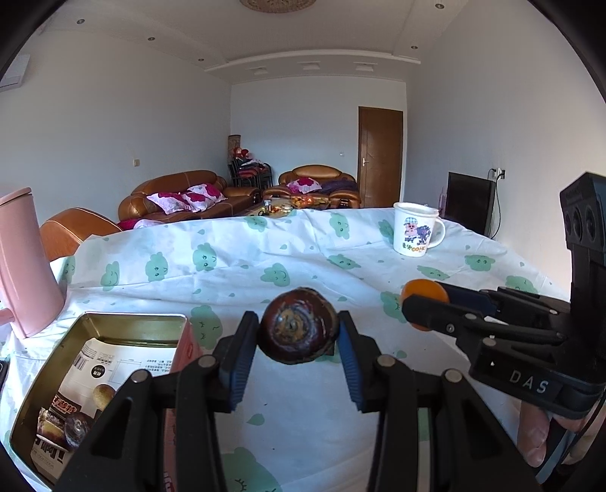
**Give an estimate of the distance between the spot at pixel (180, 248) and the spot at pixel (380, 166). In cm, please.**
439.7 cm.

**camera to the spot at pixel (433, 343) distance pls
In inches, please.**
8.3 in.

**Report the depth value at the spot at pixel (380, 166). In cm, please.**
398.7 cm.

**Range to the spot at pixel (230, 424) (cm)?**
13.9 cm.

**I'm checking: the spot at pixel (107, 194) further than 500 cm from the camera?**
Nope.

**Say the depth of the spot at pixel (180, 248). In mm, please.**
384 mm.

